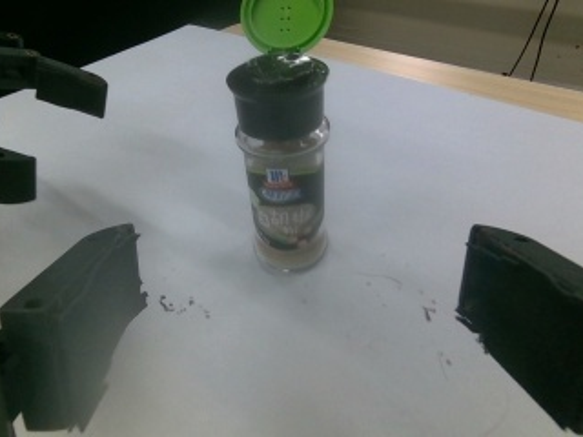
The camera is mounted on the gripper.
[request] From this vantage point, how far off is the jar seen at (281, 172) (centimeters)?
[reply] Approximately 17.1 centimeters.
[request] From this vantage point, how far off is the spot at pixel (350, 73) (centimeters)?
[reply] Approximately 39.9 centimeters.
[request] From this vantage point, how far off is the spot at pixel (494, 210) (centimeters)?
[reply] Approximately 24.5 centimeters.
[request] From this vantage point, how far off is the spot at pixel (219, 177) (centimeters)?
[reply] Approximately 28.2 centimeters.
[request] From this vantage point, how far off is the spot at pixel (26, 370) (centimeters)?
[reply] Approximately 6.1 centimeters.
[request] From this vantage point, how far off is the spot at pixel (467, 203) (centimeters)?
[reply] Approximately 25.1 centimeters.
